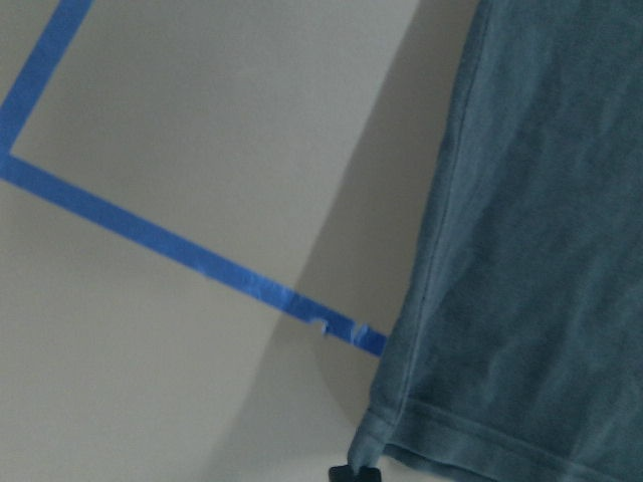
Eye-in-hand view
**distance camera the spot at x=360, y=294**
Approx. 9.3 inches

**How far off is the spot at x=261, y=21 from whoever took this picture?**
Approx. 8.5 inches

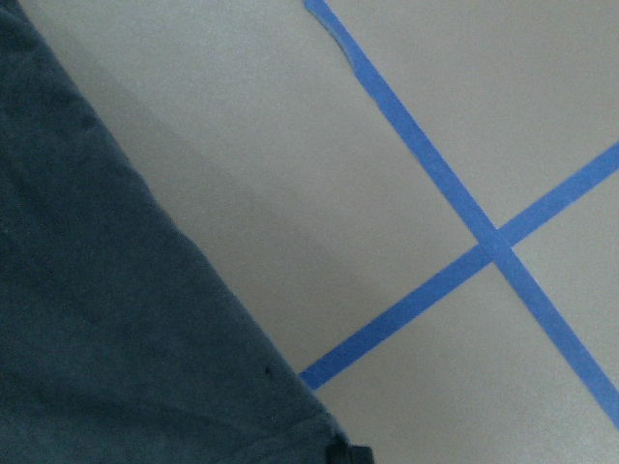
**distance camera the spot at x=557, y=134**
Approx. 8.1 inches

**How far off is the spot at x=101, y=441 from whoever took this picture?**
Approx. 6.7 inches

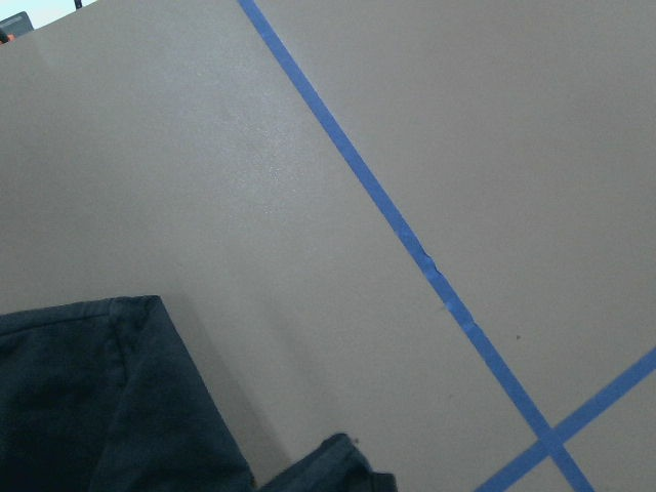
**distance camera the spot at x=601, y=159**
Approx. 12.7 inches

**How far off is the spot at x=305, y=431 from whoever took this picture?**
Approx. 10.6 inches

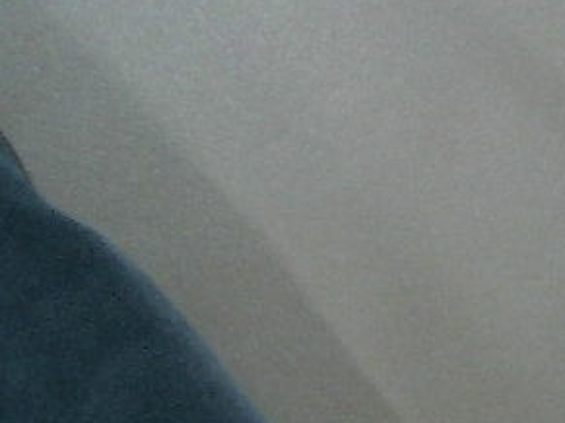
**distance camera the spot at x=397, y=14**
Approx. 7.1 inches

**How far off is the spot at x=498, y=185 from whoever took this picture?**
Approx. 6.8 inches

